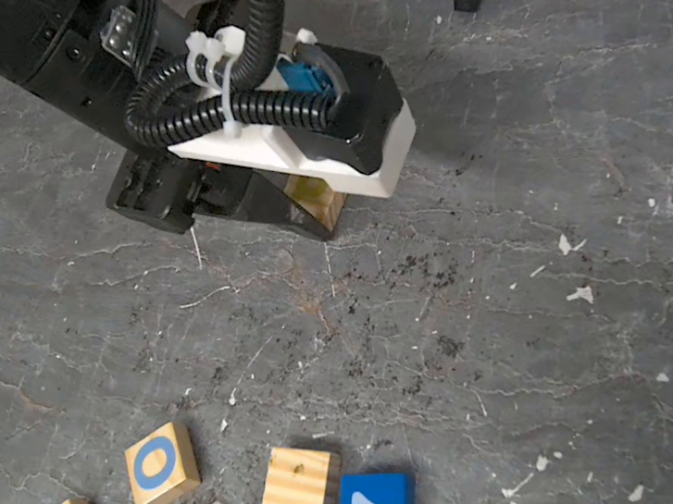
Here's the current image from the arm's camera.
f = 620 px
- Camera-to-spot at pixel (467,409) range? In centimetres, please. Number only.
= 27.5
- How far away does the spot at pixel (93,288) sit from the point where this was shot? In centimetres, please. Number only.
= 39.3
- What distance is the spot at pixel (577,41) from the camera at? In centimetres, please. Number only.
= 33.0
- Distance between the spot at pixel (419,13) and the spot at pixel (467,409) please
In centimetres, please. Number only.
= 22.9
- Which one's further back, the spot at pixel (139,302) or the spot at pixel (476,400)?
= spot at pixel (139,302)
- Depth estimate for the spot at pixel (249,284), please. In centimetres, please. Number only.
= 34.9
